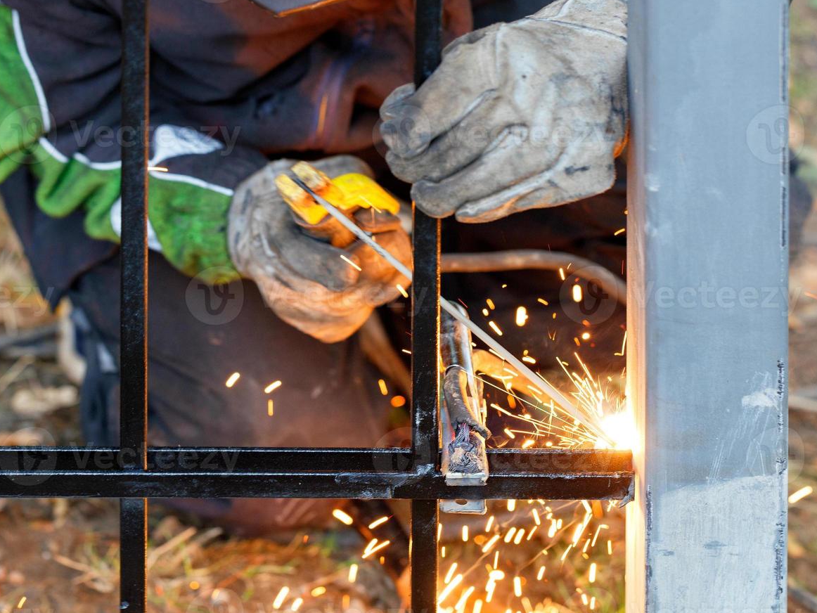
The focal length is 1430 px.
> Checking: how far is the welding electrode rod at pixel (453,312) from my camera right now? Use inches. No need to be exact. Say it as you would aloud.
Thirty-five inches.
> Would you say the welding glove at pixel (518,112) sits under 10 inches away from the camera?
No.
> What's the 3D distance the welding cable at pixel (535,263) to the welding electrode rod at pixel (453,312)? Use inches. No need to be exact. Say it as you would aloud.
Eleven inches.
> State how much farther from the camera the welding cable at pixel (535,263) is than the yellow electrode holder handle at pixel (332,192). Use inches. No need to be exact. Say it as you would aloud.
Seven inches.
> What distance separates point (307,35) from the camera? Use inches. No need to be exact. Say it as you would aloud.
Forty-six inches.
